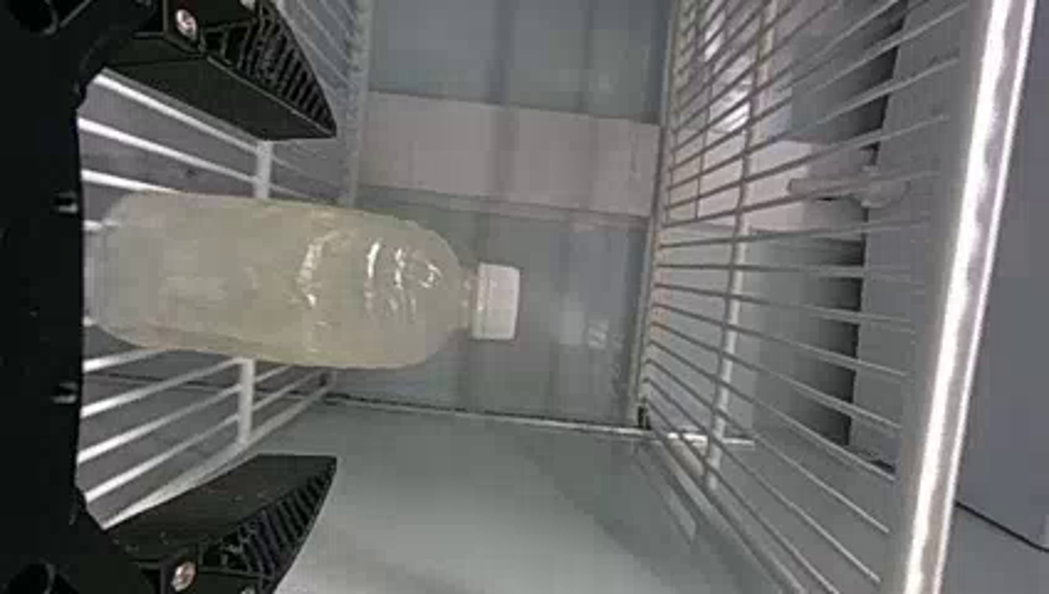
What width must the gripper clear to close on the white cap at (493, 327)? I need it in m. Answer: roughly 0.017 m
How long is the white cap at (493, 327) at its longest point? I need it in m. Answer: roughly 0.029 m
